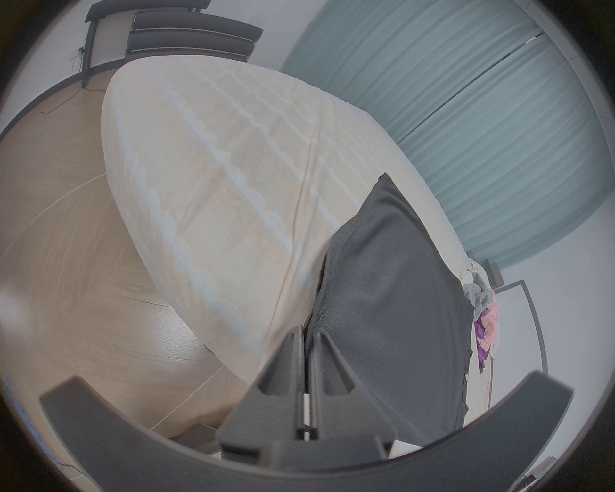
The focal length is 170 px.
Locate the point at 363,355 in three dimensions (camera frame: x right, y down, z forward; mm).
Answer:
(51, 98, 128)

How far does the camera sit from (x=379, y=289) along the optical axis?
17.2 cm

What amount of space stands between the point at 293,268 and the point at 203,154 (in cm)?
13.7

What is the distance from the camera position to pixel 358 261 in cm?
17.3

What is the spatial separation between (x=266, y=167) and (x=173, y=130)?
4.35 inches

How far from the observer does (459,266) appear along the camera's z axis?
606mm

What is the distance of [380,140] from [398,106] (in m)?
0.979

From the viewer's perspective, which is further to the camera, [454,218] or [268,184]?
[454,218]

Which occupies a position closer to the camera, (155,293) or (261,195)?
(261,195)

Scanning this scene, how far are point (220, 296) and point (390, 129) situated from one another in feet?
5.775

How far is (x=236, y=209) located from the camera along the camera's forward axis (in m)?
0.131

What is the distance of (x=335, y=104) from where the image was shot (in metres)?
0.528

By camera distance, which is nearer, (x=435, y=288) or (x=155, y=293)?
(x=435, y=288)

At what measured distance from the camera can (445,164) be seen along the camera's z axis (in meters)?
1.098

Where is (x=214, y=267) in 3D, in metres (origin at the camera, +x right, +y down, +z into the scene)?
(-0.066, 0.016, 0.111)

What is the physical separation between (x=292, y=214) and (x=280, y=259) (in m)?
0.049

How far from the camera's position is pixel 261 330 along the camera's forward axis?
110mm

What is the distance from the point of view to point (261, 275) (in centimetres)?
12.4

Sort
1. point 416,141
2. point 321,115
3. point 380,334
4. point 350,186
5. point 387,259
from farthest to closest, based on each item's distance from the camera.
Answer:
point 416,141, point 321,115, point 350,186, point 387,259, point 380,334

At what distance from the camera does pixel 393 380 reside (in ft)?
0.435

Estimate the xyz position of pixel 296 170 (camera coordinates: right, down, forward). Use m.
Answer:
(-0.012, -0.093, 0.193)

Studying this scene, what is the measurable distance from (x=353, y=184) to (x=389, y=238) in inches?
4.16

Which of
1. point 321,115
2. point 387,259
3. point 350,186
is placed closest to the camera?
point 387,259
